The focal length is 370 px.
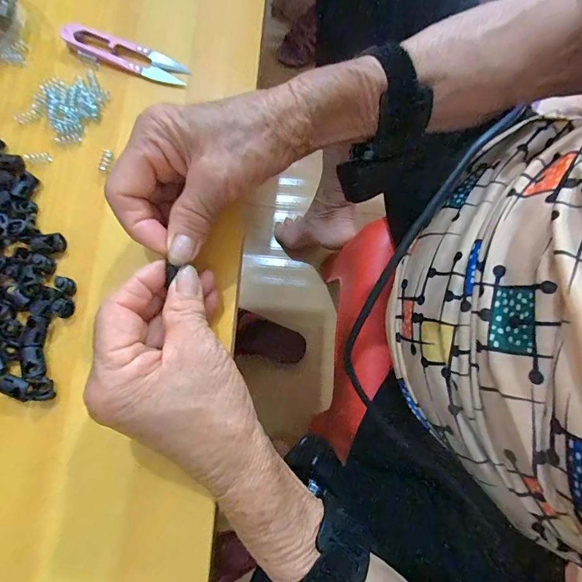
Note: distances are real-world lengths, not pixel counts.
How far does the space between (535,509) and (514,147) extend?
24.3 cm

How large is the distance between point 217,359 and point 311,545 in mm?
107

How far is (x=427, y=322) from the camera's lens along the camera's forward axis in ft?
0.875

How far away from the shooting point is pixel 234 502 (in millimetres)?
181

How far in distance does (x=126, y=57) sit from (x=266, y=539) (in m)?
0.344

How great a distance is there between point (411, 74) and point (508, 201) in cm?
10.1

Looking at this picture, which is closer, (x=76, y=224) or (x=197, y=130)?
(x=197, y=130)

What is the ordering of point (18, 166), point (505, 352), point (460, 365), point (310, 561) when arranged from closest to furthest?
point (310, 561)
point (505, 352)
point (460, 365)
point (18, 166)

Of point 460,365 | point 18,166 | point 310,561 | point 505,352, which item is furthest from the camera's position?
point 18,166

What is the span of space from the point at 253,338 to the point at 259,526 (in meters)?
0.530

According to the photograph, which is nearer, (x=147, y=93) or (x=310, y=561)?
(x=310, y=561)

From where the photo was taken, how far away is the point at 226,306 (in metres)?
0.253

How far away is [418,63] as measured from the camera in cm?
23.1

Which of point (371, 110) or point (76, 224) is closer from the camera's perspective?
point (371, 110)

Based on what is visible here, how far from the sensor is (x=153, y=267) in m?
0.211

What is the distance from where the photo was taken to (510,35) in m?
0.234

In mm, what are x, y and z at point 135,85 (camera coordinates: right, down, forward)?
(-121, -160, 287)

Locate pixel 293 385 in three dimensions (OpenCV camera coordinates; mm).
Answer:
(5, 177, 693)

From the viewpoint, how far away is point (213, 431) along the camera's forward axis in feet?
0.580

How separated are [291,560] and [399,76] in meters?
0.281

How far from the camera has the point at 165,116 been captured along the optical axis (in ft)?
0.649

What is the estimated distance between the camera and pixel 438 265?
10.63 inches

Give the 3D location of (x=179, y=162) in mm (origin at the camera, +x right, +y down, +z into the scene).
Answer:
(-63, -73, 208)
